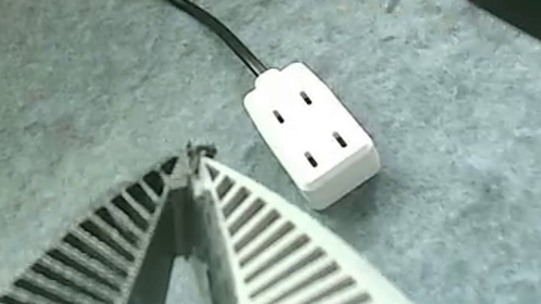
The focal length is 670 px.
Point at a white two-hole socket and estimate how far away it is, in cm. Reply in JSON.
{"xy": [322, 146], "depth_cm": 23.0}
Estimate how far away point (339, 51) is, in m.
0.274
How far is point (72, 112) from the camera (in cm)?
31.0
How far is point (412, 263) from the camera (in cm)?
21.7
